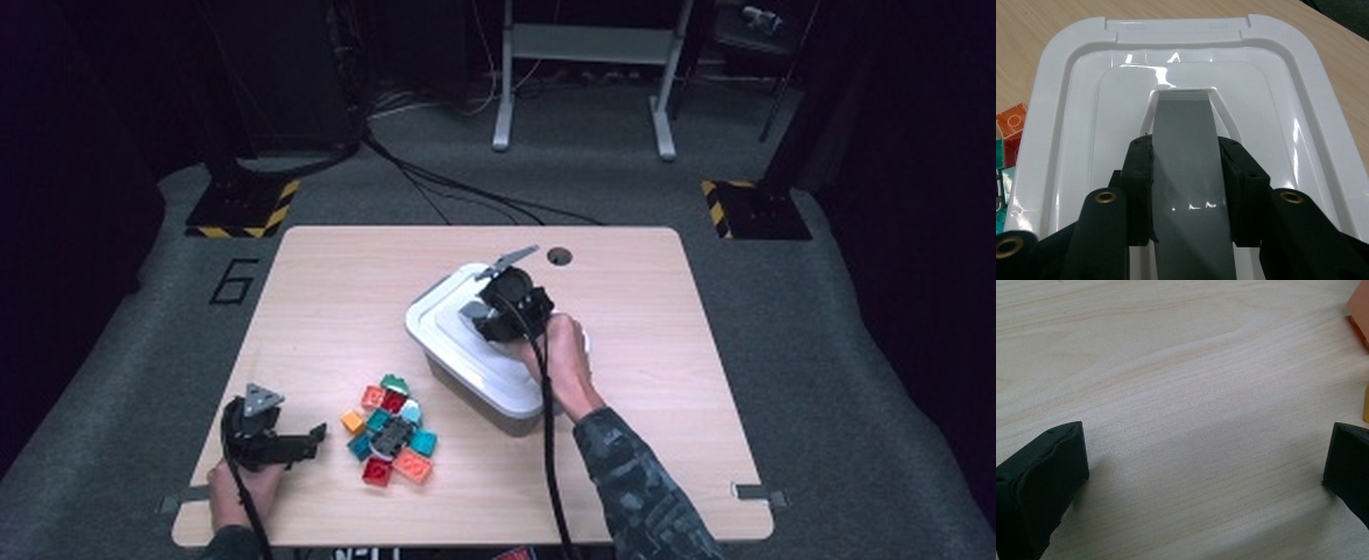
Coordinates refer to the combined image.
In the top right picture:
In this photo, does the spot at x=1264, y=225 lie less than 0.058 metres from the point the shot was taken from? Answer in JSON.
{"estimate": false}
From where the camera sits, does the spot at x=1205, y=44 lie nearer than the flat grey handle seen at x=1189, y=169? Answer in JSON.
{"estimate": false}
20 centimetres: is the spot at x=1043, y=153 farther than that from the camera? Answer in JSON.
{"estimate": false}
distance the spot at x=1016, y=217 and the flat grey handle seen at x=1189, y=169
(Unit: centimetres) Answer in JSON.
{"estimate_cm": 8.2}
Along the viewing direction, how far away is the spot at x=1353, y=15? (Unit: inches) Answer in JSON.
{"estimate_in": 51.7}
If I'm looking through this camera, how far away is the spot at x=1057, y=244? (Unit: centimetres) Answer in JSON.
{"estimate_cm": 6.3}
